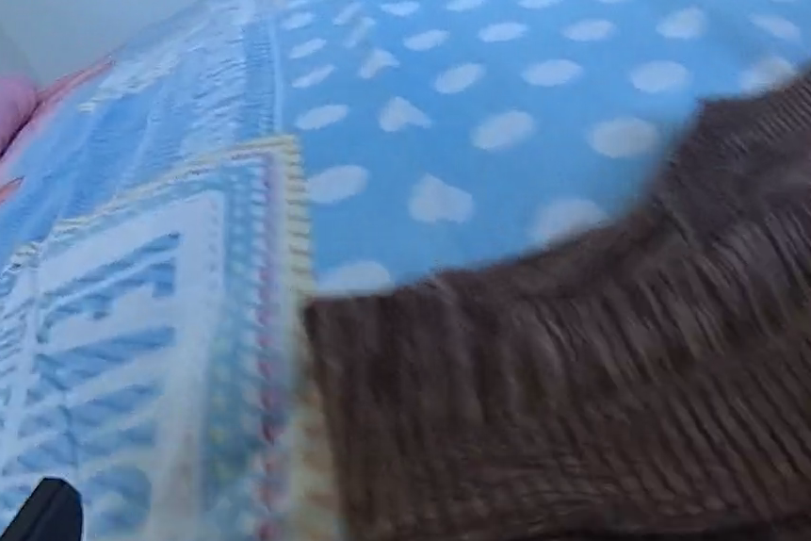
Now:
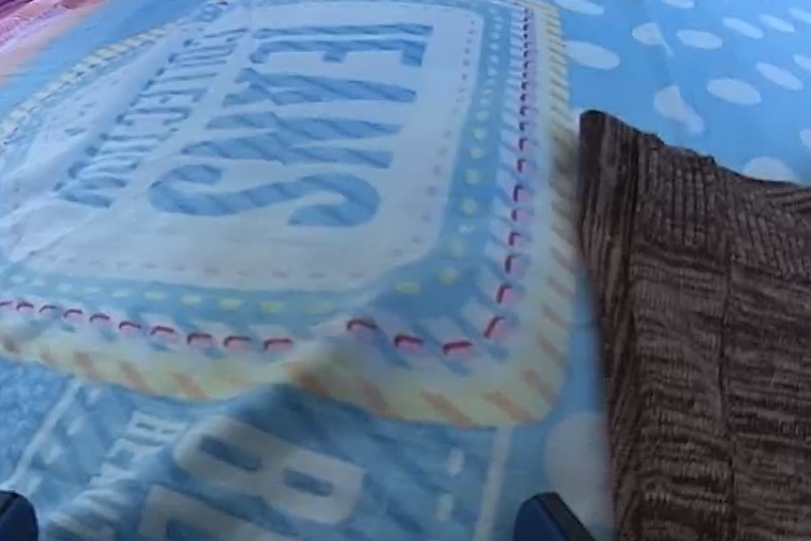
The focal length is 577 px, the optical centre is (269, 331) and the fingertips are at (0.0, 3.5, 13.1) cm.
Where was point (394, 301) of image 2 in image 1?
out of view
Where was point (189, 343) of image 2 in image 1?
out of view
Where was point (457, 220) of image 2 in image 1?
[213, 494]
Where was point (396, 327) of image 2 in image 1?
out of view
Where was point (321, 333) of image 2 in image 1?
out of view
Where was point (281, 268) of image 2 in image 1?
out of view
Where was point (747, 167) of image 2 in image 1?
[532, 232]
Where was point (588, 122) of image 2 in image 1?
[307, 317]
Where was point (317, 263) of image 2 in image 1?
out of view
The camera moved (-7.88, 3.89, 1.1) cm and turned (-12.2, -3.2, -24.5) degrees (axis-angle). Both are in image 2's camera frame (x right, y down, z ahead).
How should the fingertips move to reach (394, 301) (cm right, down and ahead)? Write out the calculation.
In image 1: out of view, so can't triangulate
Depth ≈ 15.5 cm
Right of the camera = (x - centre x) * depth / focal length = (394 - 269) * 15.5 / 577 = 3.4 cm
Down from the camera = (y - centre y) * depth / focal length = (301 - 331) * 15.5 / 577 = -0.8 cm
Offset = (right, down, depth) - fingertips = (3.4, -0.8, 15.5) - (0.0, 3.5, 13.1) = (3.4, -4.3, 2.4) cm
Between the fingers? no
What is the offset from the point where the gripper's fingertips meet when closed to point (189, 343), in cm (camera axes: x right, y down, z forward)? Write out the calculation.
In image 1: out of view, so can't triangulate
Depth ≈ 16.6 cm
Right of the camera = (x - centre x) * depth / focal length = (189 - 269) * 16.6 / 577 = -2.3 cm
Down from the camera = (y - centre y) * depth / focal length = (343 - 331) * 16.6 / 577 = 0.3 cm
Offset = (right, down, depth) - fingertips = (-2.3, 0.3, 16.6) - (0.0, 3.5, 13.1) = (-2.3, -3.2, 3.5) cm
Between the fingers? no
